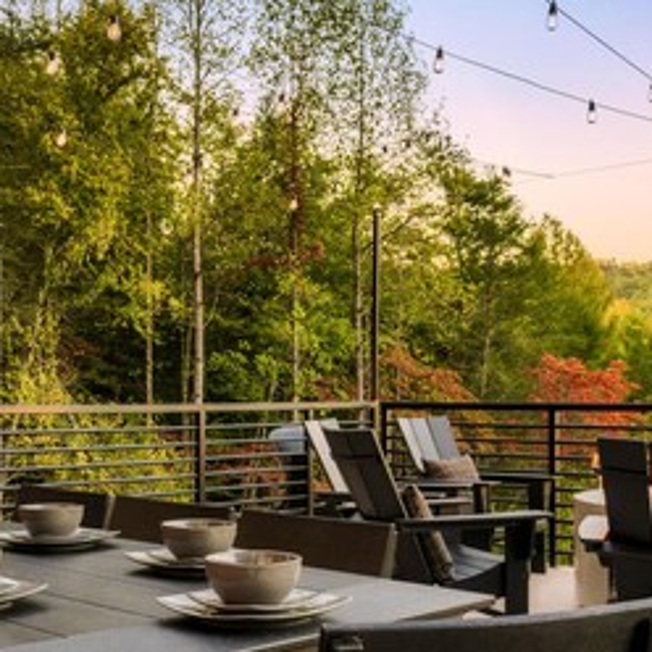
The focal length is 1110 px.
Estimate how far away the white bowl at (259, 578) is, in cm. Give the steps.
Edges: (205, 569), (303, 569)
True size: about 14.8 cm
Size in pixels = 303 - 205 = 98 px
Depth = focal length * true size / size in pixels = 1110 * 14.8 / 98 = 167.6 cm
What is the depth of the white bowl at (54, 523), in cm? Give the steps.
Edges: (17, 516), (84, 516)
True size: about 15.2 cm
Size in pixels = 84 - 17 = 67 px
Depth = focal length * true size / size in pixels = 1110 * 15.2 / 67 = 251.8 cm
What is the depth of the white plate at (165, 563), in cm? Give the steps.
Edges: (124, 554), (205, 573)
True size: about 15.9 cm
Size in pixels = sqrt((205 - 124)^2 + (573 - 554)^2) = 83 px
Depth = focal length * true size / size in pixels = 1110 * 15.9 / 83 = 212.6 cm
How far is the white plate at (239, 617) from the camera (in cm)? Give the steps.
Edges: (158, 603), (342, 604)
True size: about 27.5 cm
Size in pixels = sqrt((342 - 158)^2 + (604 - 603)^2) = 184 px
Depth = focal length * true size / size in pixels = 1110 * 27.5 / 184 = 165.9 cm
